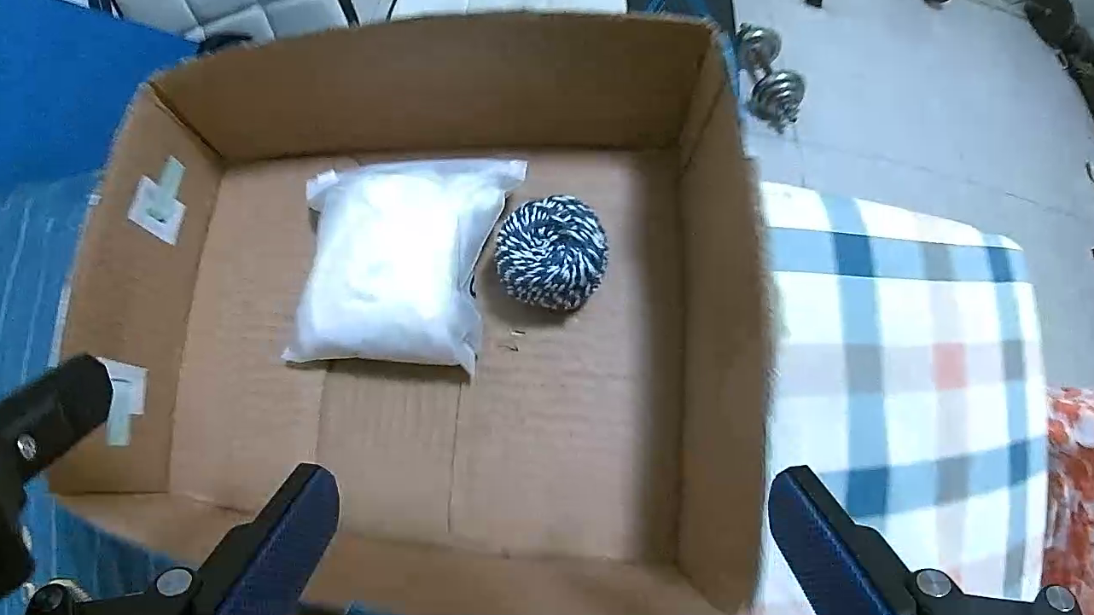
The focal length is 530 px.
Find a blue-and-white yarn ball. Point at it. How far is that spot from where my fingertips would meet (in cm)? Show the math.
Where the fingertips would meet: pixel (555, 465), depth ≈ 12.9 cm
Blue-and-white yarn ball: pixel (552, 253), depth ≈ 24.2 cm
Ahead = object depth - fingertip depth = 24.2 - 12.9 = 11.3 cm
Right of the fingertips ≈ -0.1 cm
Down from the fingertips ≈ -6.7 cm
Distance = √(ahead² + right² + down²) = √(11.3² + (-0.1)² + (-6.7)²) = 13.1 cm
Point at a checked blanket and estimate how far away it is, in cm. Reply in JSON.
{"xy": [906, 356], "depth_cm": 27.0}
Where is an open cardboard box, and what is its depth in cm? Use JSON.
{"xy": [718, 270], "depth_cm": 22.2}
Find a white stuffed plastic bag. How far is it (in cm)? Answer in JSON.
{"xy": [394, 270], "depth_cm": 24.2}
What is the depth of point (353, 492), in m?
0.26
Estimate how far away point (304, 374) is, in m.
0.28
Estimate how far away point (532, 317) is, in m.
0.28
